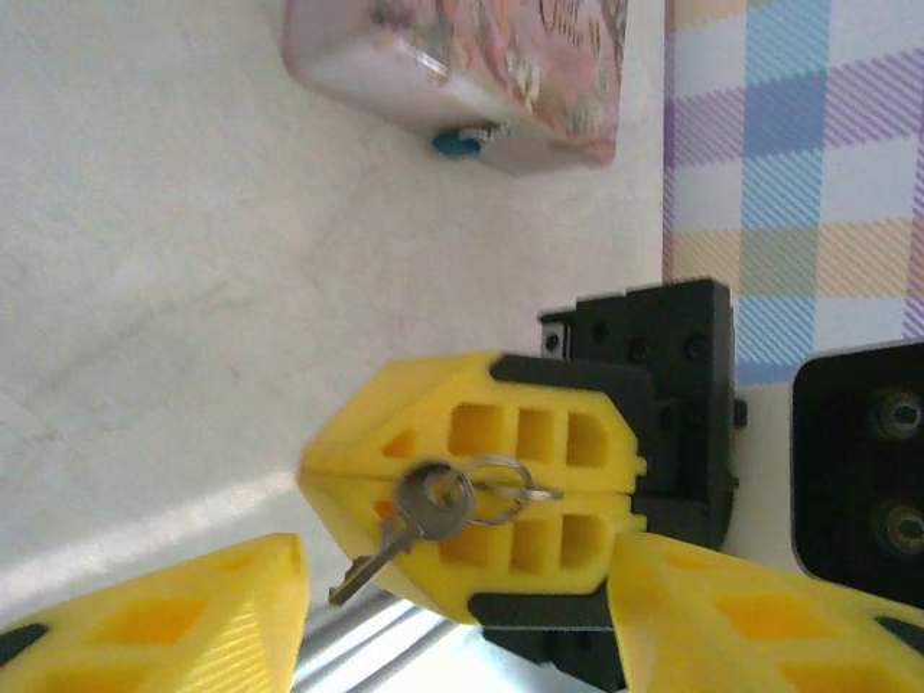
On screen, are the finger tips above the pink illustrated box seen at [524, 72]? Nope.
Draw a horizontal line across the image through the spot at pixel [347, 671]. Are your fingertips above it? Yep.
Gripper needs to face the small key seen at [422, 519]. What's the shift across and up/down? Left by 0.6 centimeters, up by 0.3 centimeters.
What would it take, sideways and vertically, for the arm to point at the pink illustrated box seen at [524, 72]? Right by 4.4 centimeters, up by 7.3 centimeters.
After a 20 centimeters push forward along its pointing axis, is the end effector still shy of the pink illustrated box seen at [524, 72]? Yep.
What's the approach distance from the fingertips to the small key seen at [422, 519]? 0.7 centimeters.
